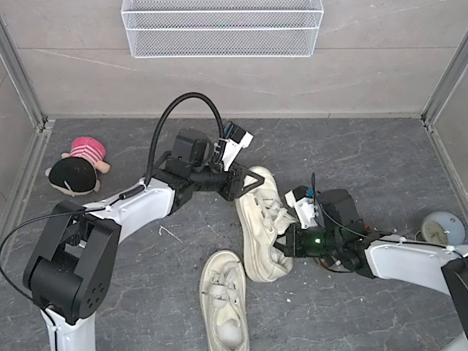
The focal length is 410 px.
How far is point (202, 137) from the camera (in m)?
0.756
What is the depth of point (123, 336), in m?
0.838
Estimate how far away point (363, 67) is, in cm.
112.8
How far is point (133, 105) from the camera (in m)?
1.251
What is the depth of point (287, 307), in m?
0.878
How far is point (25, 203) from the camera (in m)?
1.058
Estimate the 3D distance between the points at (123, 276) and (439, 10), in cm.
99.1
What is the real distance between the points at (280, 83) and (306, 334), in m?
0.668
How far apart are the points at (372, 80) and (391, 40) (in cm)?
13.3
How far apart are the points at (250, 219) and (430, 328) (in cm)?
43.5
